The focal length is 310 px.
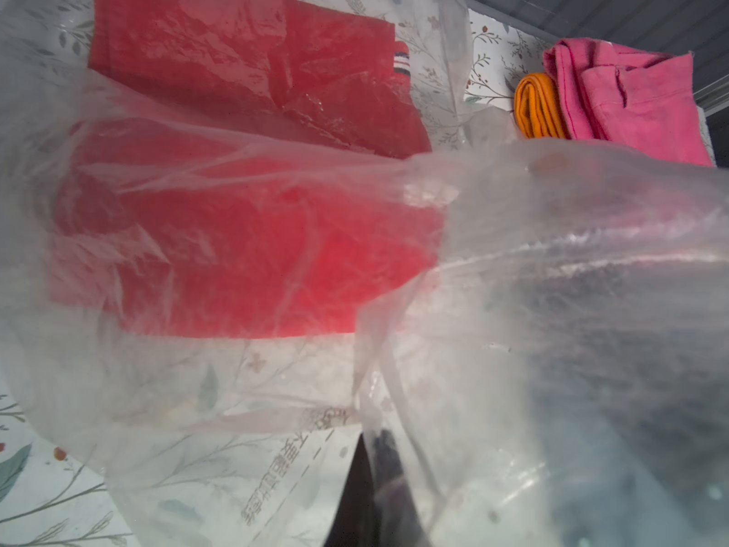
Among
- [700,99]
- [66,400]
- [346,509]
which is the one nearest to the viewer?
[346,509]

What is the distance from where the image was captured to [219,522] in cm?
21.0

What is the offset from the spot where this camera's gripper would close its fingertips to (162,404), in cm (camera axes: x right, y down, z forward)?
(-13.8, 3.2, 11.3)

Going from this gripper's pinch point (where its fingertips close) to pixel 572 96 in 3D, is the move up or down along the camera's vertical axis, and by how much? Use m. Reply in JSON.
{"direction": "up", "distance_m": 0.236}

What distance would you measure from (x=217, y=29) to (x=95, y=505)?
335 millimetres

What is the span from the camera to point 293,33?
0.278 metres

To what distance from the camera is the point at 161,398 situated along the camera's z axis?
208mm

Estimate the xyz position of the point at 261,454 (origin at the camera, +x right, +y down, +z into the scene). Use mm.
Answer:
(-74, 123, 224)

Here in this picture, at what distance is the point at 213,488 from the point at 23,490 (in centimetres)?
10.1

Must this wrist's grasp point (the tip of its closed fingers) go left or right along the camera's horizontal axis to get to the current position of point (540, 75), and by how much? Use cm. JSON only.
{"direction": "right", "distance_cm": 20.2}

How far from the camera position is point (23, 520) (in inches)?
7.14

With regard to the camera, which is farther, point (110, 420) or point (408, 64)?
point (408, 64)

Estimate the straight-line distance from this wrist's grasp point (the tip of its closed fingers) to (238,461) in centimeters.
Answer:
17.1

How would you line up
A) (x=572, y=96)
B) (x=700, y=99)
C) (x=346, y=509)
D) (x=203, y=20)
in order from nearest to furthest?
(x=346, y=509)
(x=203, y=20)
(x=572, y=96)
(x=700, y=99)

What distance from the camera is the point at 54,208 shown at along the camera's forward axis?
20.8cm

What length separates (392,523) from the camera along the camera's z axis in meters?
0.062

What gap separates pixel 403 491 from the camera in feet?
0.228

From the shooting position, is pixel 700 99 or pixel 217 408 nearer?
pixel 217 408

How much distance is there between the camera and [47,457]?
189 millimetres

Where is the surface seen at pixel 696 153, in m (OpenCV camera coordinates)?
(0.419, -0.142, 0.371)

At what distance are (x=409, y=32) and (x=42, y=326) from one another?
16.23 inches

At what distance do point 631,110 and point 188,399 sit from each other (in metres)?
0.511

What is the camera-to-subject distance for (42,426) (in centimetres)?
19.1

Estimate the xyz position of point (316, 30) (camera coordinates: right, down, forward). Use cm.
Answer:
(-4.4, -21.2, 28.6)

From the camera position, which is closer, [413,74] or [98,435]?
[98,435]

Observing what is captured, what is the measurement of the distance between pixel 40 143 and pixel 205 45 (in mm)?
135

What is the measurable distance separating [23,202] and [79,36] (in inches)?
4.94
